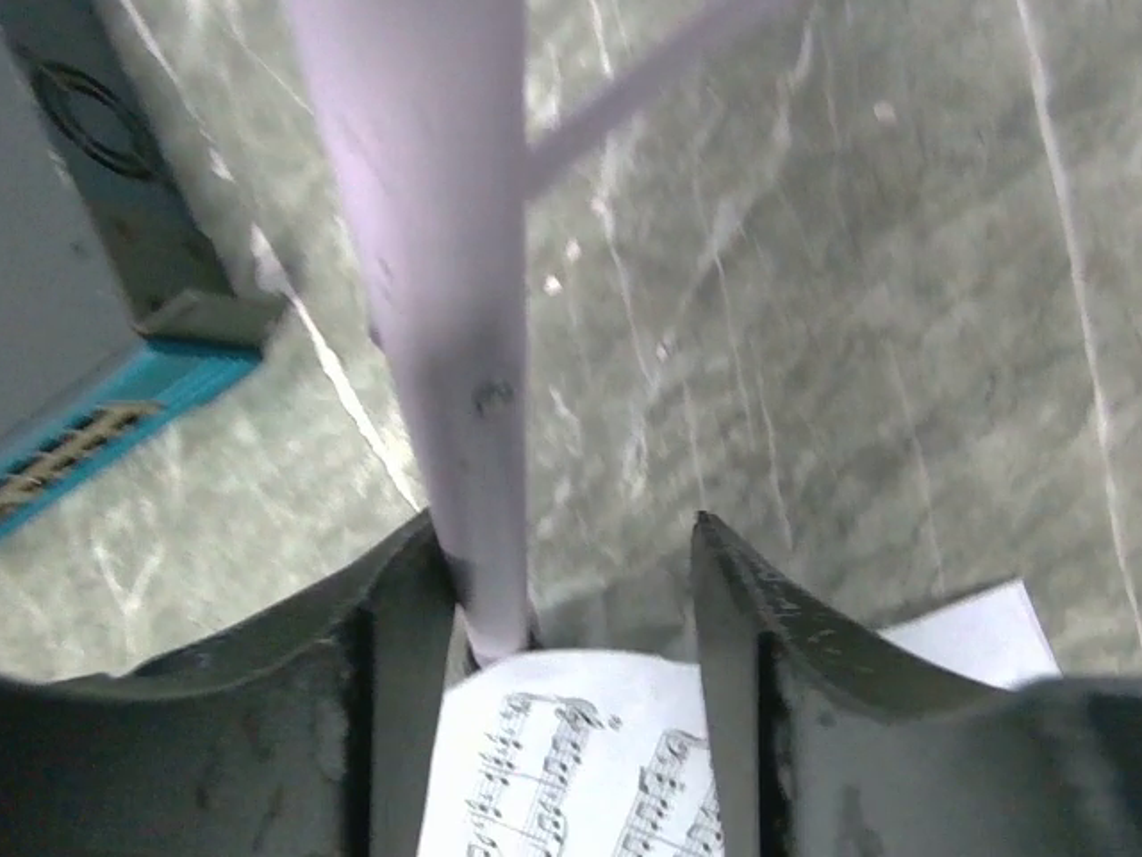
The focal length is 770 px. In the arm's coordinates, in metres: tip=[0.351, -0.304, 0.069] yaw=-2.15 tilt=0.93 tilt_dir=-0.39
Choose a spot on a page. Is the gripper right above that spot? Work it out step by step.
Page: at (568, 766)
Going straight down, the gripper lands at: (640, 505)
Error right in the picture ≈ -0.019 m
Error up in the picture ≈ -0.072 m
Picture right, in the arm's axes = (cos(yaw), sin(yaw)) = (cos(-2.15), sin(-2.15)) = (-0.547, -0.837)
Picture up, in the arm's axes = (-sin(yaw), cos(yaw)) = (0.837, -0.547)
Move = error right · picture right + error up · picture up = -0.019 · (-0.547, -0.837) + (-0.072) · (0.837, -0.547) = (-0.050, 0.055) m
Goal = tip + move = (0.351, -0.304) + (-0.050, 0.055) = (0.301, -0.249) m
Length of the move = √((-0.050)² + 0.055²) = 0.074 m
Lined up (within 0.02 m)? 0.074 ≥ 0.02, so no
